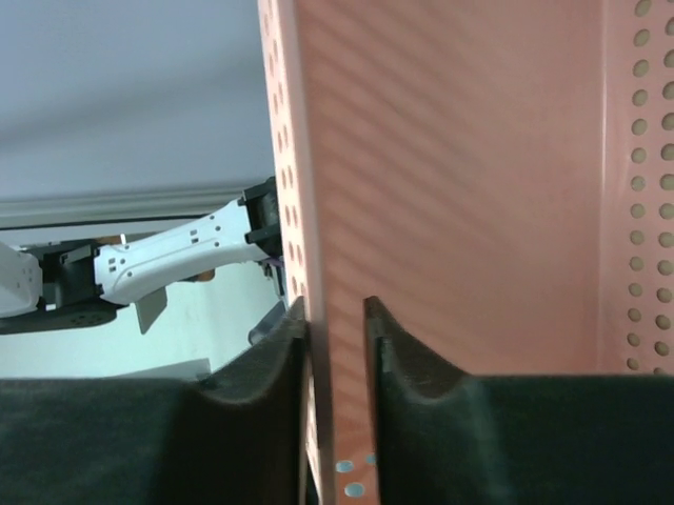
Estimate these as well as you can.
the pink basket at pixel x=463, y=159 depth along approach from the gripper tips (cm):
7.3
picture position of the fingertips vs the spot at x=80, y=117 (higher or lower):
lower
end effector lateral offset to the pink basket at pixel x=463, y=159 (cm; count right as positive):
5.7
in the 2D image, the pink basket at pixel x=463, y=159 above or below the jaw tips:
above
